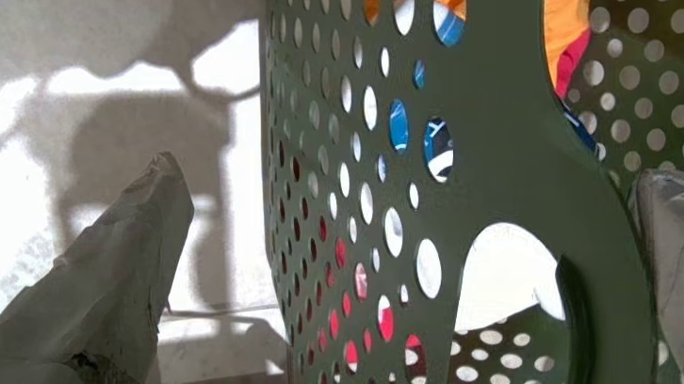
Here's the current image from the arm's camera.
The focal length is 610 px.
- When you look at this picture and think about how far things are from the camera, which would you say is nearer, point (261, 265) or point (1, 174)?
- Point (1, 174).
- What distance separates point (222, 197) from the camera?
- 51.3cm.
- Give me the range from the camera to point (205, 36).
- 47.7cm.
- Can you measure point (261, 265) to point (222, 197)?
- 7.4cm.
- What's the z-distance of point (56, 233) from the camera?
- 48.1cm.
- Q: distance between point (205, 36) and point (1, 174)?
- 18.3cm.
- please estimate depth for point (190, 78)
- 48.2cm.
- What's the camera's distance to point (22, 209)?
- 46.6cm.
